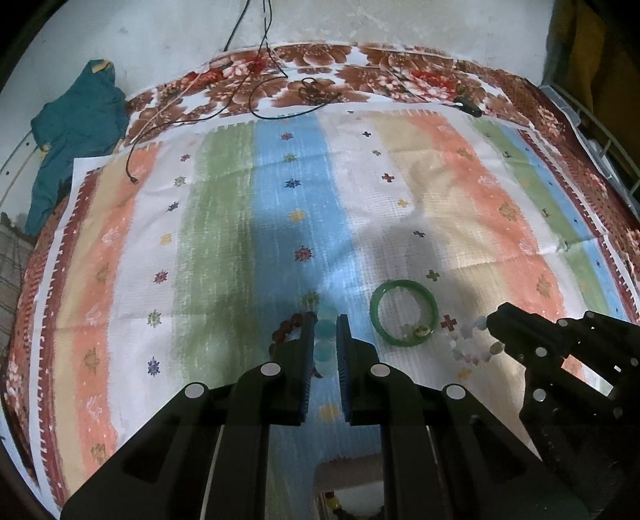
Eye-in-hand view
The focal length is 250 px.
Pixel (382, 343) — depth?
roughly 0.230 m

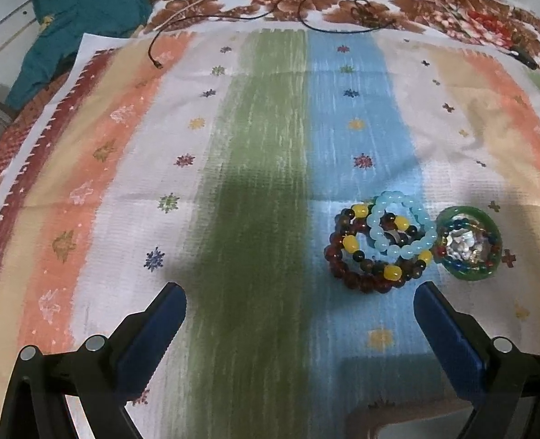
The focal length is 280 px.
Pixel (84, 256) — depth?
roughly 0.238 m

